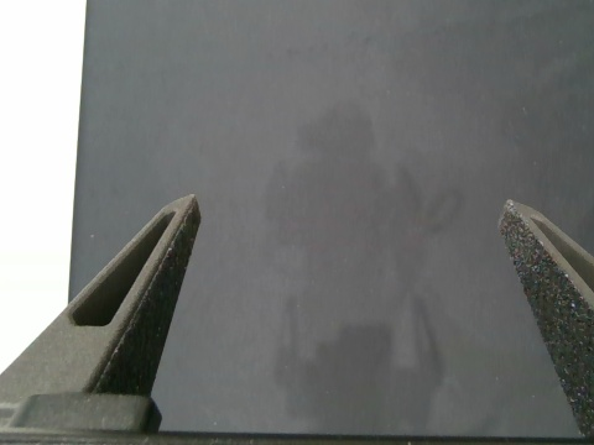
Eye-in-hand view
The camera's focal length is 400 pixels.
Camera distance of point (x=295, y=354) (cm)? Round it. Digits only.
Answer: 33
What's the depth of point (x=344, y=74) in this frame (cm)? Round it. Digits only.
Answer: 37
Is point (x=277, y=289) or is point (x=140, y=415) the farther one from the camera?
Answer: point (x=277, y=289)
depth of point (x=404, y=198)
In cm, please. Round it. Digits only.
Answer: 34
